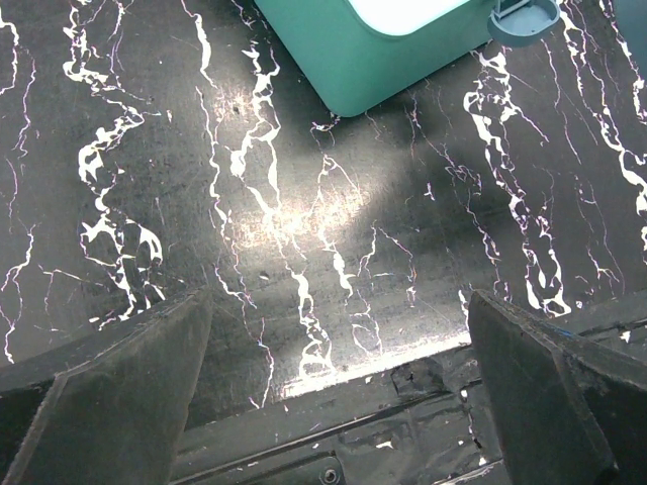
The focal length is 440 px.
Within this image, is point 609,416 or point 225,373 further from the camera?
point 225,373

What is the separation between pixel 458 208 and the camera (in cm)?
37.2

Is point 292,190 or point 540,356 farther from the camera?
point 292,190

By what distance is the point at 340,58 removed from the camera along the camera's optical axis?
291 millimetres

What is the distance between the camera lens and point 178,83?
1.143ft

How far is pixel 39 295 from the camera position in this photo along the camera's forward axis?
0.307m

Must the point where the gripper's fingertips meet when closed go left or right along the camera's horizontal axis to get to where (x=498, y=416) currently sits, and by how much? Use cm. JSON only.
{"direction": "right", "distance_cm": 4.4}

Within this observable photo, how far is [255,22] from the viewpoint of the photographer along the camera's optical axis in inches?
14.48

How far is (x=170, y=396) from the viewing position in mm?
117

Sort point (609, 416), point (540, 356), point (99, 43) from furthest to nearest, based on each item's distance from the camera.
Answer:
point (99, 43)
point (540, 356)
point (609, 416)

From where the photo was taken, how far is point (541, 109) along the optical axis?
1.325 ft

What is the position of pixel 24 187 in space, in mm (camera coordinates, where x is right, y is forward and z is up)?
(-211, 317, 39)

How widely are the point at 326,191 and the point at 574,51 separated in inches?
11.77

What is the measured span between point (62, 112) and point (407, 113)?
0.271m

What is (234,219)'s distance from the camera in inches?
13.32

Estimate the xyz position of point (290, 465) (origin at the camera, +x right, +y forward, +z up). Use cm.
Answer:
(-2.4, 31.9, -16.4)

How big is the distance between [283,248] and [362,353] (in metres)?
0.102

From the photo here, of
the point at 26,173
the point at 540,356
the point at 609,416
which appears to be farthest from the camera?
the point at 26,173

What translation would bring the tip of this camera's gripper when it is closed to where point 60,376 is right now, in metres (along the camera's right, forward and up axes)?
(-0.050, -0.073, -0.004)

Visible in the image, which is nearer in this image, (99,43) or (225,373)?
(225,373)

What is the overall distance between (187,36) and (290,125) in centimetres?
10.8

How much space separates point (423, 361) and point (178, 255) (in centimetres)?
20.6

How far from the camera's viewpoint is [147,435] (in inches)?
4.09

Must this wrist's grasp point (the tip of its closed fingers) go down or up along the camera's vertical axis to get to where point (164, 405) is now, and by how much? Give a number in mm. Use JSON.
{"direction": "down", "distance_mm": 23}

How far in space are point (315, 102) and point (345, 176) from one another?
0.067 metres

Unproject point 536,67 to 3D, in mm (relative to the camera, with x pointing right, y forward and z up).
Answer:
(206, 411, 170)

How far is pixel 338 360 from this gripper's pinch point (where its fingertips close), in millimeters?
198
